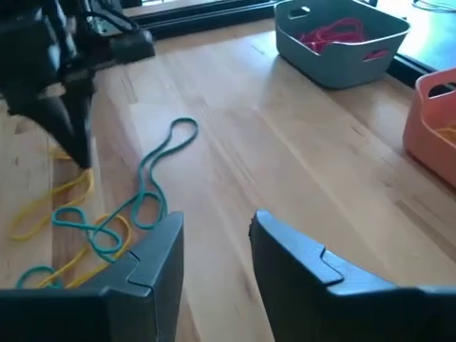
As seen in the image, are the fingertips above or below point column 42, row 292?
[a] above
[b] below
a
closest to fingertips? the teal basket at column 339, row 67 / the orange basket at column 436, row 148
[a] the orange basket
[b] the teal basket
a
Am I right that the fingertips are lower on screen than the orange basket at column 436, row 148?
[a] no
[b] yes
b
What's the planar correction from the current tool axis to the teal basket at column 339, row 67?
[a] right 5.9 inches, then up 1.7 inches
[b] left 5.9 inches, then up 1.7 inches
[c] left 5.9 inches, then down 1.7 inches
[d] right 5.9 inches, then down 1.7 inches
a
